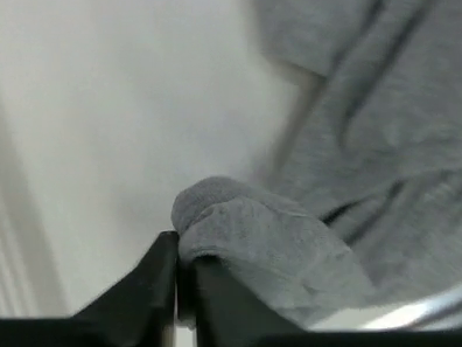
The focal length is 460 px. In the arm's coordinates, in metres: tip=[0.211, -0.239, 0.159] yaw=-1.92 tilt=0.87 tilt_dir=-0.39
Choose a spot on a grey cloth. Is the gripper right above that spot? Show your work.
Grey cloth: at (418, 159)
Spot straight below the gripper: (174, 213)
Error right in the picture ≈ 0.138 m
Error up in the picture ≈ 0.031 m
Picture right, in the arm's axes = (cos(yaw), sin(yaw)) = (cos(-1.92), sin(-1.92)) = (-0.342, -0.940)
Picture up, in the arm's axes = (-sin(yaw), cos(yaw)) = (0.940, -0.342)
Move = error right × picture right + error up × picture up = 0.138 × (-0.342, -0.940) + 0.031 × (0.940, -0.342) = (-0.018, -0.140) m
Target = tip + move = (0.211, -0.239) + (-0.018, -0.140) = (0.193, -0.379) m
Distance to move = √((-0.018)² + (-0.140)²) = 0.141 m
Lined up (within 0.02 m)? 0.141 ≥ 0.02, so no
